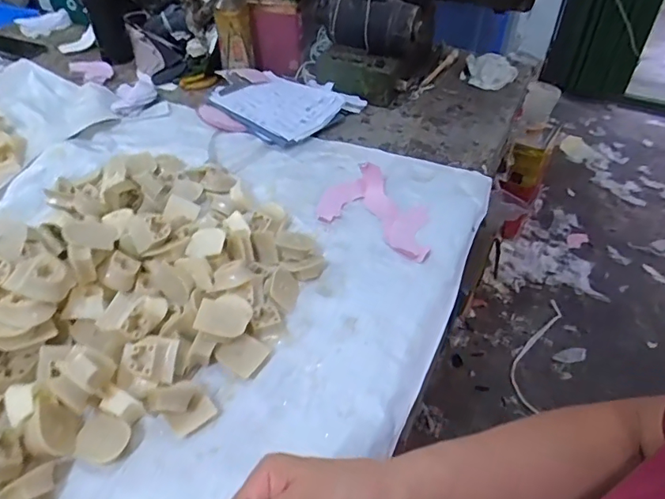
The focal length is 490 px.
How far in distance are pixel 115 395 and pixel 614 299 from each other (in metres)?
1.504

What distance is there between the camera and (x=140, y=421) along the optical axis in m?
0.468

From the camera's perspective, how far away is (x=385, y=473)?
0.285 meters

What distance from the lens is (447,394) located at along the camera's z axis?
1244 millimetres

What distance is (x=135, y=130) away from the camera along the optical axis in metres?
0.843

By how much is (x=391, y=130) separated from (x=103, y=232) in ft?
1.627

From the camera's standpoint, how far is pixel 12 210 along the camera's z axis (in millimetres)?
678

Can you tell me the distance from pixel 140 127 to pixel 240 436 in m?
0.597

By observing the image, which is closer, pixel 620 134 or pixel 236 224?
pixel 236 224

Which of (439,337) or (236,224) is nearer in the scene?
(439,337)

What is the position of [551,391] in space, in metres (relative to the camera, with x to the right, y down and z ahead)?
(0.568, 0.369, 1.248)

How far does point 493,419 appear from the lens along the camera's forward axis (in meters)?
1.199

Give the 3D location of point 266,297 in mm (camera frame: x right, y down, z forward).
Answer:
(-75, 55, 561)

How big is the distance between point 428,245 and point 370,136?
0.282 meters

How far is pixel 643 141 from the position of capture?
83.92 inches

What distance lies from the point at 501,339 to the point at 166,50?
1.115 m

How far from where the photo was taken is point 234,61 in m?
0.968

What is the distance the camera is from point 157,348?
462mm

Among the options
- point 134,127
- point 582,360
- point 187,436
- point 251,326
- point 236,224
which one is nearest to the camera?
point 187,436

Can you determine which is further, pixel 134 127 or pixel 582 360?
pixel 582 360

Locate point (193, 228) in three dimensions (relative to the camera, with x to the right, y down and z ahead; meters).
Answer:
(-0.171, -0.025, 0.608)

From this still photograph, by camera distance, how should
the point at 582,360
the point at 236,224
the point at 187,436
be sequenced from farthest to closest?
the point at 582,360 > the point at 236,224 > the point at 187,436

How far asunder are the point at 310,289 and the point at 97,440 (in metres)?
0.265
